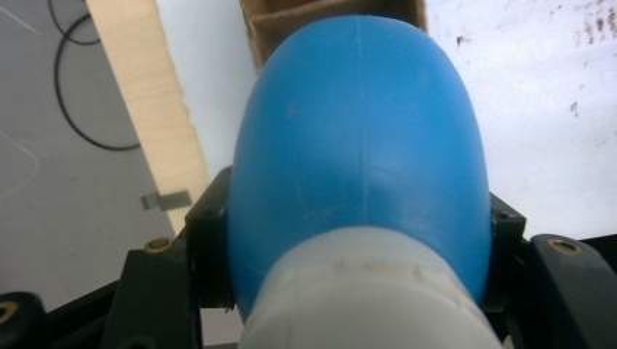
How much distance separates the camera from the spot at (179, 47) in centimeters? Answer in JSON.
Answer: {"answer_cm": 35.0}
What's the depth of the spot at (494, 89) in this frame in centimeters? Answer in JSON.
Answer: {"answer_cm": 33.6}
Tell me the distance from the camera to the spot at (38, 80). Report lengths in centimeters. Answer in JSON.
Answer: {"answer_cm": 105.7}
Tell me which of the blue bottle at (360, 144) and the spot at (502, 172) sits nearer to the lens. Answer in JSON.
Answer: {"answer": "blue bottle at (360, 144)"}
